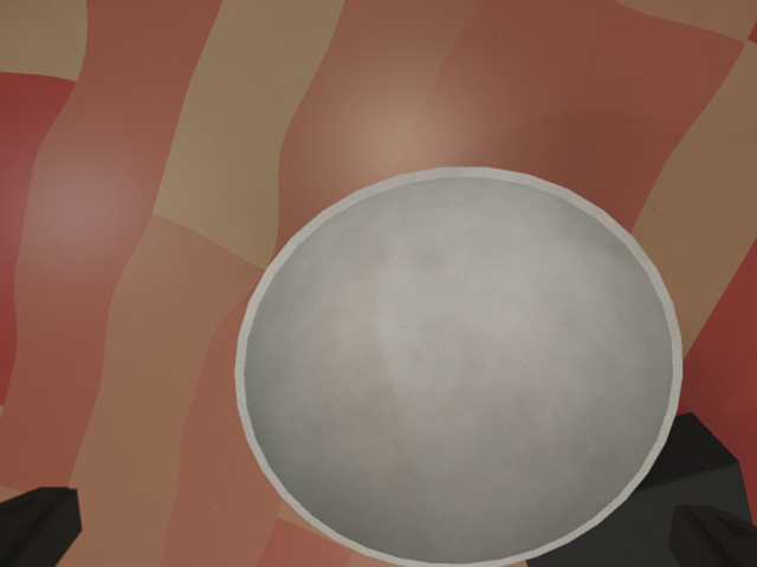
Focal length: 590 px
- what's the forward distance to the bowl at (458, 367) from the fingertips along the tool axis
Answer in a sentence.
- In the pointing direction, the distance still to close between the jaws and the bowl is 0.148 m.
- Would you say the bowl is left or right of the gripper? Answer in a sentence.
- Horizontally, the bowl is offset from the gripper to the right.
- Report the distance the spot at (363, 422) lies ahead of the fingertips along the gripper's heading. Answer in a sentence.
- Depth-wise, along the approach, the spot at (363, 422) lies in front of the fingers by 0.138 m.
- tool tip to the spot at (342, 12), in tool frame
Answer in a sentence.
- Your fingertips get to the spot at (342, 12) if you move the hand 0.014 m to the left, 0.102 m up and 0.149 m forward.
